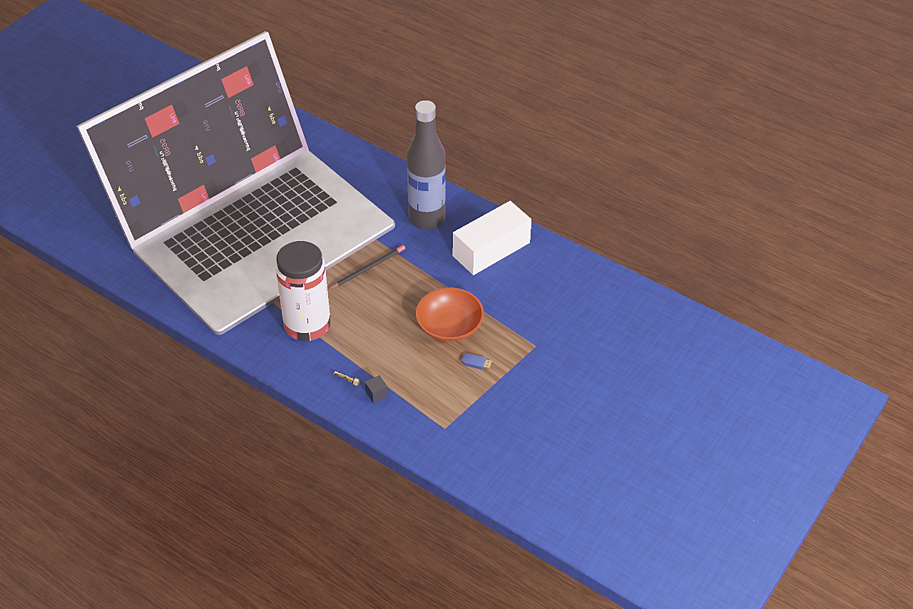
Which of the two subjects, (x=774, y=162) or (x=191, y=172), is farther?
(x=774, y=162)

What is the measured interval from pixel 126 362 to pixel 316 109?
868 millimetres

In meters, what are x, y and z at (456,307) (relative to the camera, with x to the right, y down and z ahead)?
(-0.001, 0.005, 2.008)

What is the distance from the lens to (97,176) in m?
2.21

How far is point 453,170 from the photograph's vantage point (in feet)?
10.18

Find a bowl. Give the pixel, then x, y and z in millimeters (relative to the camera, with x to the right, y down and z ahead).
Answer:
(449, 314), at (-10, 15, 2002)

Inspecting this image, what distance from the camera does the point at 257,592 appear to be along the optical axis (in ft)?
7.76

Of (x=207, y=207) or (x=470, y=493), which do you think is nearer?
(x=470, y=493)

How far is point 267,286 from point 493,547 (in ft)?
2.36

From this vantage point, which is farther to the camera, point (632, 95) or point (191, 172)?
point (632, 95)

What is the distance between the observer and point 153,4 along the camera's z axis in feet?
11.56

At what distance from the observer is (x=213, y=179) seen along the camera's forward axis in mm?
2136

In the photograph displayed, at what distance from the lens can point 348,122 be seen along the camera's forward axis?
321.4cm

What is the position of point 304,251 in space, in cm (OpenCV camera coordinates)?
(-21.8, -7.6, 188.3)

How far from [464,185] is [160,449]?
3.146 ft

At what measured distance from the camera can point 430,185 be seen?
6.739 feet

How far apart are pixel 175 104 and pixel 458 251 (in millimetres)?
498

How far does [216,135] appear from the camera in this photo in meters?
2.12

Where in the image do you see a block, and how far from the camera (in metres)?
(376, 389), 1.882 metres
